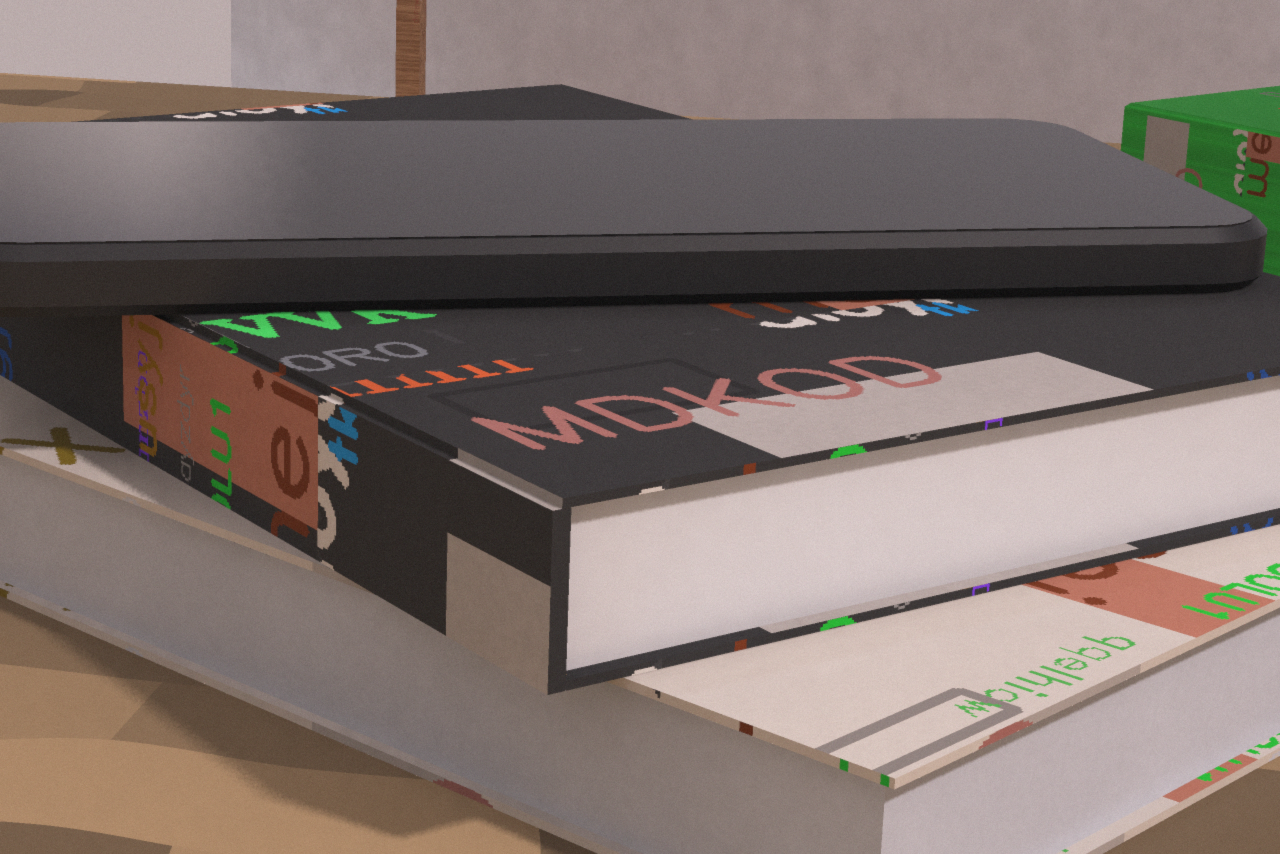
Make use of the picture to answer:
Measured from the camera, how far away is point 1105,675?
25.1cm

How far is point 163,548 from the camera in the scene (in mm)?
292

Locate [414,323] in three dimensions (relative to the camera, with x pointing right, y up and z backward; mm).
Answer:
(-25, 11, -294)

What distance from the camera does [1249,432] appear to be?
0.293 m

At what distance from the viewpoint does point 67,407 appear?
1.049 ft

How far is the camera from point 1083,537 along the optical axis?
28.1cm

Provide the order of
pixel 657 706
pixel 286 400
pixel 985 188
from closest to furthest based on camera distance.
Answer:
pixel 657 706 < pixel 286 400 < pixel 985 188

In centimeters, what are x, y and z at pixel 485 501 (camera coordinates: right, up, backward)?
(-1.4, -0.7, -24.5)

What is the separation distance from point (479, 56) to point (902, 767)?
16.186 ft

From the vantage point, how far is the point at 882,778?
0.227 meters

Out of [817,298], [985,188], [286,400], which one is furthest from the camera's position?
[985,188]

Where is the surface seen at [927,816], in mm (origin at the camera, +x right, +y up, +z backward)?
(25, -34, -235)

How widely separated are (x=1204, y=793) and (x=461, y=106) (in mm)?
202

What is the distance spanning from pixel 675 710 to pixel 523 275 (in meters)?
0.072

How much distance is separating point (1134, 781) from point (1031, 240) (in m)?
0.076

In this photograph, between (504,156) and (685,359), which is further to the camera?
(504,156)

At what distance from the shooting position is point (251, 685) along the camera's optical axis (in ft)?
0.938

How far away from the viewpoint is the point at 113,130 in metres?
0.353

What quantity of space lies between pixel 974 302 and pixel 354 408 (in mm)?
84

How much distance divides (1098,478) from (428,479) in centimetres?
7.3

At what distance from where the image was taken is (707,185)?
332mm

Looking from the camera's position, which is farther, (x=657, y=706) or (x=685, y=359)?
(x=685, y=359)

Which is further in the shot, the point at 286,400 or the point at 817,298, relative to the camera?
the point at 817,298
